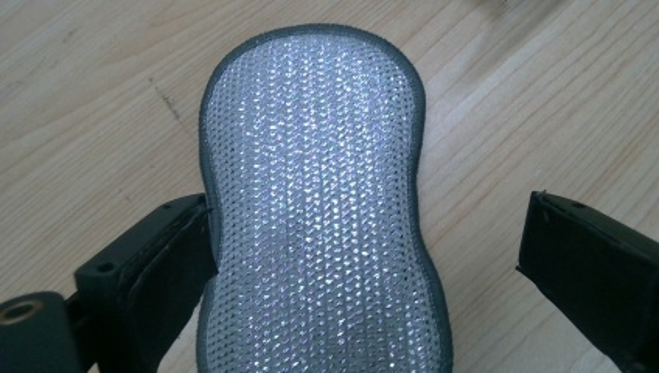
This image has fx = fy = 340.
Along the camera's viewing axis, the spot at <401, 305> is 12.3 centimetres out.
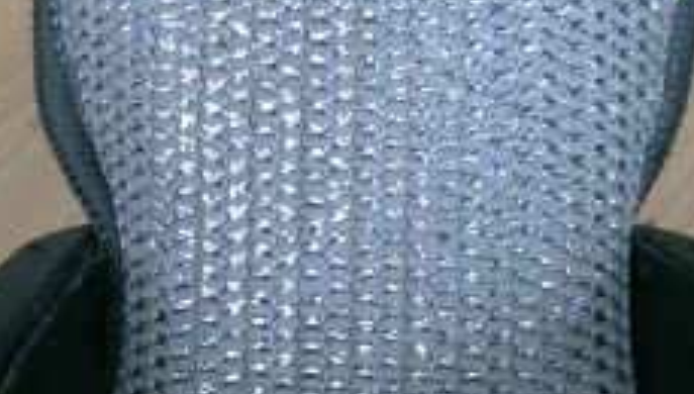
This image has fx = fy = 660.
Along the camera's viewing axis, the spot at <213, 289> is 8.1 centimetres out.
